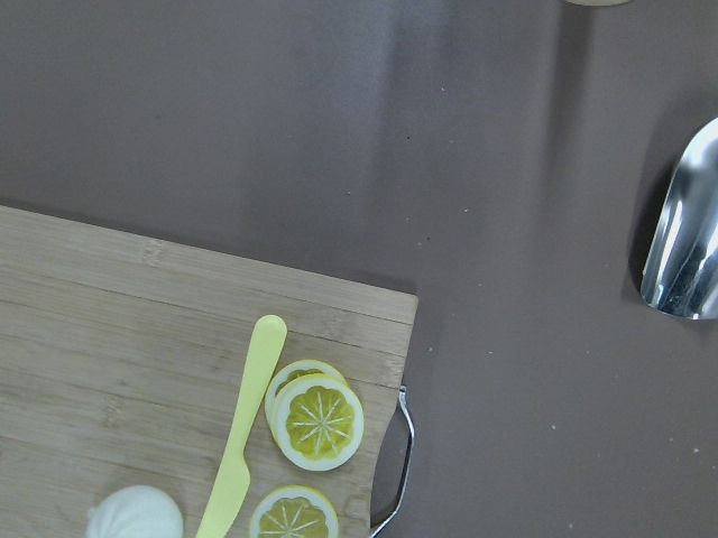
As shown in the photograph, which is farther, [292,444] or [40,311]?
[40,311]

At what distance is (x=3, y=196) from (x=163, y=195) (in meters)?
0.117

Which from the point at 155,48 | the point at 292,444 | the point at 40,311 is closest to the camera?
the point at 292,444

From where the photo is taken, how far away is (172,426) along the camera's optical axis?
351 millimetres

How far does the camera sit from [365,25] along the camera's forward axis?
38.5 cm

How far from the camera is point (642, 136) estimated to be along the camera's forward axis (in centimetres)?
37.9

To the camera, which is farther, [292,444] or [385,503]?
[385,503]

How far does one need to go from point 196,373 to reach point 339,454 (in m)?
0.110

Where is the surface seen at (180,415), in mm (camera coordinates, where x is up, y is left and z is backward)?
(-100, 122, -351)

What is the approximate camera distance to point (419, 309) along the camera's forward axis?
1.222ft

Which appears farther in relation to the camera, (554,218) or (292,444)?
(554,218)

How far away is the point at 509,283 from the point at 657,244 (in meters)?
0.100

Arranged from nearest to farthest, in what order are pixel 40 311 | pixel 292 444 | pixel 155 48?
pixel 292 444
pixel 40 311
pixel 155 48

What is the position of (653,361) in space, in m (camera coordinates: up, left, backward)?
(-0.067, -0.210, -0.370)

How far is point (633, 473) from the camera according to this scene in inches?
14.41

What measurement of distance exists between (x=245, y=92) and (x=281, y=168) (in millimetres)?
63

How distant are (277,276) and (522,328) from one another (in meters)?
0.178

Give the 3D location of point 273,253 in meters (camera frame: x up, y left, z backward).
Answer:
(0.010, 0.063, -0.374)

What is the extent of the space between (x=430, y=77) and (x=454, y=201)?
9.3 cm

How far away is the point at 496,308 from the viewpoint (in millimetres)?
373

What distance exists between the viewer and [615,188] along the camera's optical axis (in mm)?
377

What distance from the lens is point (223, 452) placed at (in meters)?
0.344

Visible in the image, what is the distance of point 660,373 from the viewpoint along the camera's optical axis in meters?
0.370
